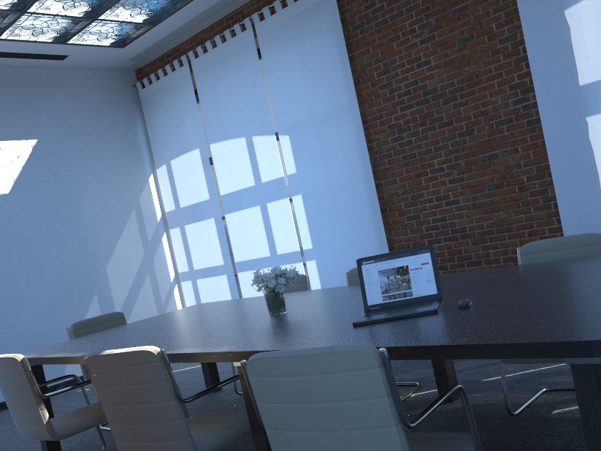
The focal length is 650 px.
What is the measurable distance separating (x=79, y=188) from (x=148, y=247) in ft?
3.99

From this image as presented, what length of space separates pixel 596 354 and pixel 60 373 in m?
7.35

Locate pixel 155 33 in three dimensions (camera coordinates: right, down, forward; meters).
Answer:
(-1.77, -2.33, 8.04)

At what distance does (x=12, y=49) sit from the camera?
299 inches

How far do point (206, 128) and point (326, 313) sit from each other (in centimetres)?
524

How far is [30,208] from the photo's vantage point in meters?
8.02

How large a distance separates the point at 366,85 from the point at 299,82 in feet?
2.83

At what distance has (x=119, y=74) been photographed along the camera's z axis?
9178mm

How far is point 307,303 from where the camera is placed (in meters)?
4.23

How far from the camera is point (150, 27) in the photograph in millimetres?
7818

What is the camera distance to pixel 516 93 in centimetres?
545

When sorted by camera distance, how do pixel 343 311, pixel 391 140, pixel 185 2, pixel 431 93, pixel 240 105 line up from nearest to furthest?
pixel 343 311, pixel 431 93, pixel 391 140, pixel 185 2, pixel 240 105

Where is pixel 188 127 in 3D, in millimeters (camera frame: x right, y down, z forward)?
(-1454, -1274, 8557)

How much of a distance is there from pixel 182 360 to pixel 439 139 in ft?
12.0

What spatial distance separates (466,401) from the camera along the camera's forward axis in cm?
231

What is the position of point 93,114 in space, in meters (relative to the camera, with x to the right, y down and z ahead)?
(-2.76, -1.48, 8.80)

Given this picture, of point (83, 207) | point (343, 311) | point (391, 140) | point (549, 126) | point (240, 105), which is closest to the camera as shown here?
point (343, 311)

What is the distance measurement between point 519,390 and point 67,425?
286 centimetres

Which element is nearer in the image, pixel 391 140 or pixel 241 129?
pixel 391 140

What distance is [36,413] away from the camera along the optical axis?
3927 mm

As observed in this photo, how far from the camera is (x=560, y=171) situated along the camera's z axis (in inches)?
205

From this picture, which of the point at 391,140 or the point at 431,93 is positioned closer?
the point at 431,93

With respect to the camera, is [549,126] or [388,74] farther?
[388,74]
